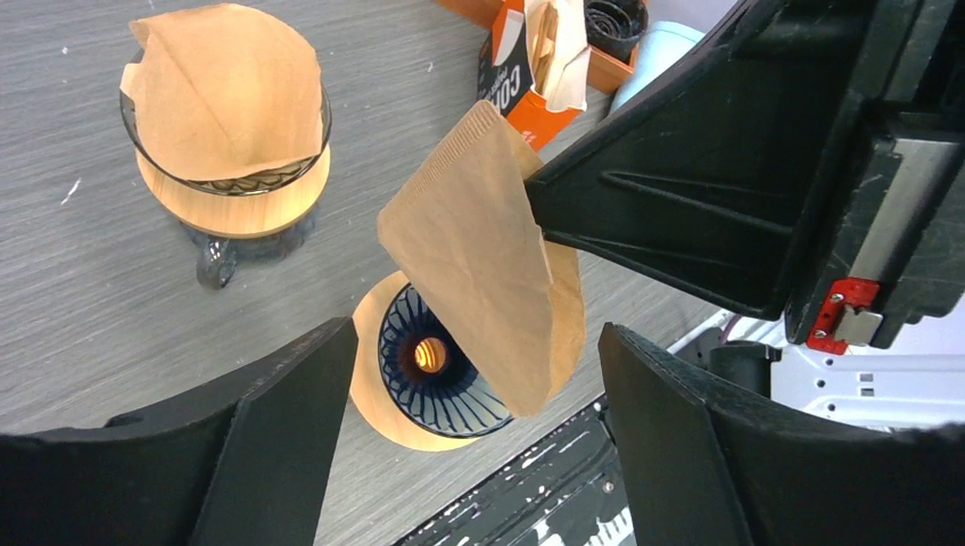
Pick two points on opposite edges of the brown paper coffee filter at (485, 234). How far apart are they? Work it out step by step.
Actual size ≈ 8.6 cm
Opposite edges: (428, 159), (577, 356)
Size in pixels = √((577 − 428)² + (356 − 159)²) = 247 px
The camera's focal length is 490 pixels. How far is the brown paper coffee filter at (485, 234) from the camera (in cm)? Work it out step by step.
Distance = focal length × actual size / size in pixels = 490 × 8.6 / 247 = 17.1 cm
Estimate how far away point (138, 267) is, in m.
0.388
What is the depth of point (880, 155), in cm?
8.5
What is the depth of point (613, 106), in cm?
58.6
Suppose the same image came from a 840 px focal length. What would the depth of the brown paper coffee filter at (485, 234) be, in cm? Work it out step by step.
Distance = focal length × actual size / size in pixels = 840 × 8.6 / 247 = 29.2 cm
